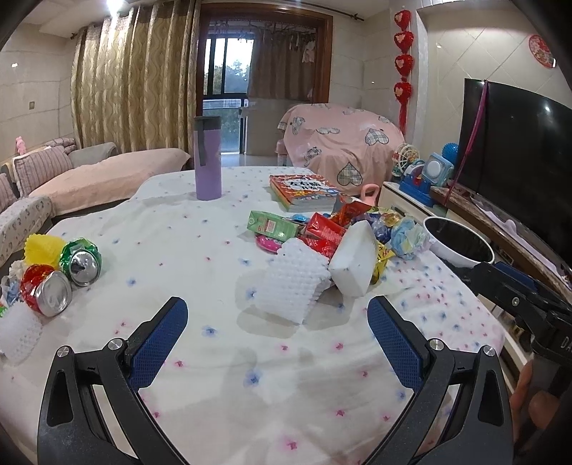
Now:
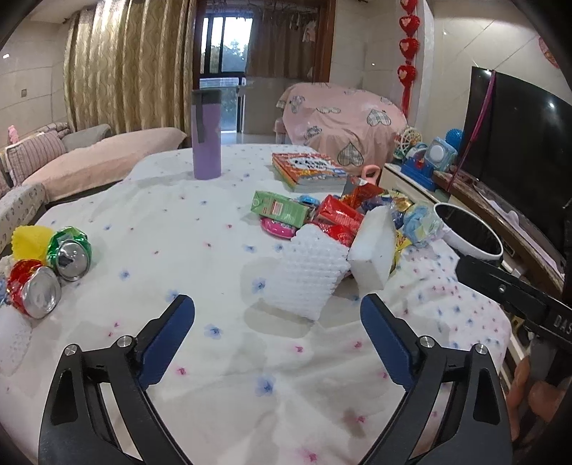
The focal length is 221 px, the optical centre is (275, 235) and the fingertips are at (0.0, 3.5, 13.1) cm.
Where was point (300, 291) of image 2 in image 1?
[285, 297]
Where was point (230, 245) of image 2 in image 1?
[227, 259]
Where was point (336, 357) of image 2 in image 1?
[318, 356]
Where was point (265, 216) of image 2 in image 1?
[260, 233]
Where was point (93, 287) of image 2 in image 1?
[103, 292]
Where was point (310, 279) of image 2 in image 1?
[293, 286]
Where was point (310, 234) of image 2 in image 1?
[293, 247]
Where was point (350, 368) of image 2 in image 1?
[332, 366]
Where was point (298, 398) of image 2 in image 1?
[283, 391]
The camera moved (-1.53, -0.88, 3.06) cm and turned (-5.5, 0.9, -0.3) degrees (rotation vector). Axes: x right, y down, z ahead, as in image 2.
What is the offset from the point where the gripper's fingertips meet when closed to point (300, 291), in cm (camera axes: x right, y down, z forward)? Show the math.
In image 1: (285, 297)
Lens distortion: small
Corrected for the turn = (285, 297) rotated by (5.5, -0.9, 0.3) degrees = (281, 275)
Disparity in x = 281 − 300 = -19 px
Pixels from centre = 281 − 275 = 6 px
Depth = (focal length × move right − pixels from centre × move ahead) ÷ disparity = (221 × (-1.53) − 6 × 3.06) ÷ (-19) = (-338.13 − 18.36) ÷ (-19) = -356.49 ÷ (-19) = 18.8 cm
Right of the camera ≈ 2.2 cm
Down from the camera ≈ 4.9 cm
From the fingertips = (right, down, depth) − fingertips = (2.2, 4.9, 18.8) − (0.0, 3.5, 13.1) = (2.2, 1.4, 5.7) cm
Between the fingers? no
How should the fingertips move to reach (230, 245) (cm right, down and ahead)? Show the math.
In image 1: (227, 259)
Lens distortion: small
Corrected for the turn = (227, 259) rotated by (5.5, -0.9, 0.3) degrees = (224, 237)
Disparity in y = 237 − 245 = -8 px, too small to triangulate
Estimated depth ≈ 28.1 cm
Right of the camera ≈ -5.8 cm
Down from the camera ≈ 1.4 cm
From the fingertips = (right, down, depth) − fingertips = (-5.8, 1.4, 28.1) − (0.0, 3.5, 13.1) = (-5.8, -2.1, 15.0) cm
Between the fingers? no
